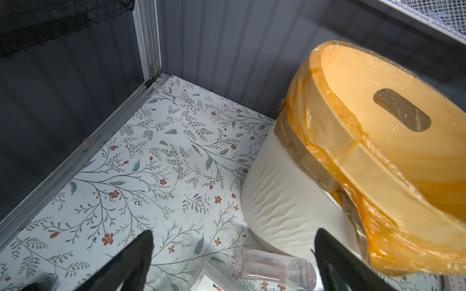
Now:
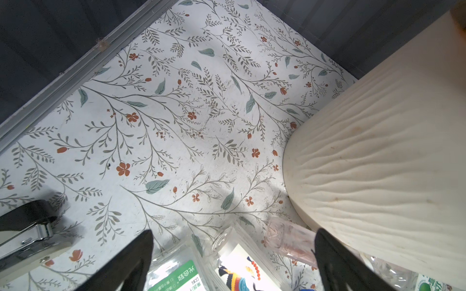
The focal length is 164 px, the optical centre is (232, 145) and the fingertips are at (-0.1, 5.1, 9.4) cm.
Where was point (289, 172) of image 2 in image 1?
[247, 209]
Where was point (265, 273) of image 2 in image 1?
out of view
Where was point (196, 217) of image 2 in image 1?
[173, 267]
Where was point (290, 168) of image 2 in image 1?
[247, 206]
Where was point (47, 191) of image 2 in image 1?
[39, 275]
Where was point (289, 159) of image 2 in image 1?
[245, 198]
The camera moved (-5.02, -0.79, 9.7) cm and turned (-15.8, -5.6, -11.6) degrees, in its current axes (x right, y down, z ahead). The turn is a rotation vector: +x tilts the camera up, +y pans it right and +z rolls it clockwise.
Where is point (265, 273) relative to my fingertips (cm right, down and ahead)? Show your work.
In image 1: out of view, so can't triangulate
Estimated depth ≈ 18.8 cm
Right of the camera ≈ 3.8 cm
Down from the camera ≈ 13.7 cm
Offset = (right, down, depth) − fingertips = (3.8, 13.7, 18.8) − (-0.1, 5.1, 9.4) = (3.9, 8.6, 9.4) cm
Is that point where the fingertips would close? no
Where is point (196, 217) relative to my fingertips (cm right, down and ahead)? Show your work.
In image 1: (173, 267)
Lens distortion: small, but non-square pixels can throw off triangulation
Estimated depth ≈ 24.3 cm
Right of the camera ≈ -5.5 cm
Down from the camera ≈ 10.0 cm
Offset = (right, down, depth) − fingertips = (-5.5, 10.0, 24.3) − (-0.1, 5.1, 9.4) = (-5.4, 4.9, 14.9) cm
Is that point where the fingertips would close? no
